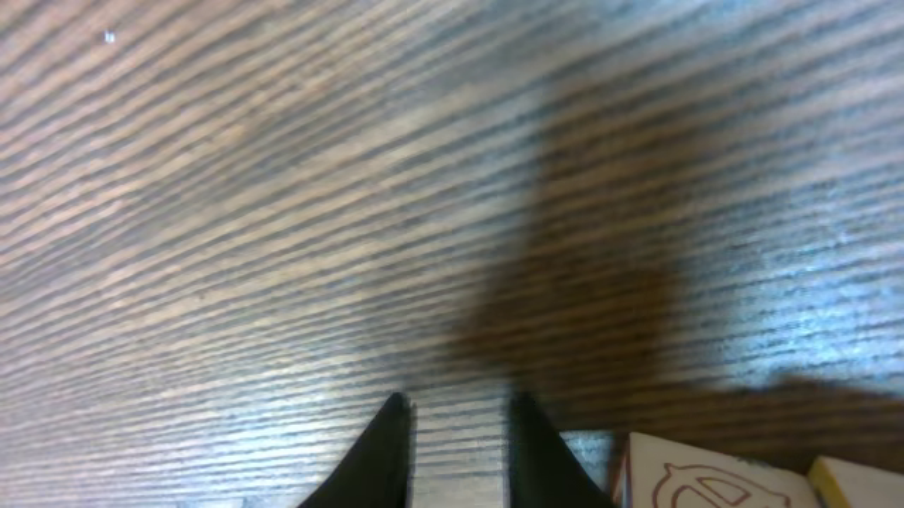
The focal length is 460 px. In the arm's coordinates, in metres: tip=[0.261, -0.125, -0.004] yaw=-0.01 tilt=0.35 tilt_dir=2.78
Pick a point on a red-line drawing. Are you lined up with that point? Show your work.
Red-line drawing: pixel (723, 488)
Where the gripper would land: (458, 399)
Gap right in the image ≈ 0.050 m
Gap up in the image ≈ 0.001 m
Image right, in the arm's axes = (cos(yaw), sin(yaw)) = (cos(-0.01), sin(-0.01)) = (1.000, -0.010)
Image up, in the arm's axes = (-sin(yaw), cos(yaw)) = (0.010, 1.000)
Move = gap right × image right + gap up × image up = 0.050 × (1.000, -0.010) + 0.001 × (0.010, 1.000) = (0.050, 0.001) m
Target = tip + move = (0.261, -0.125) + (0.050, 0.001) = (0.311, -0.124) m
Distance to move = √(0.050² + 0.001²) = 0.050 m
Lined up (within 0.02 m)? 0.050 ≥ 0.02, so no
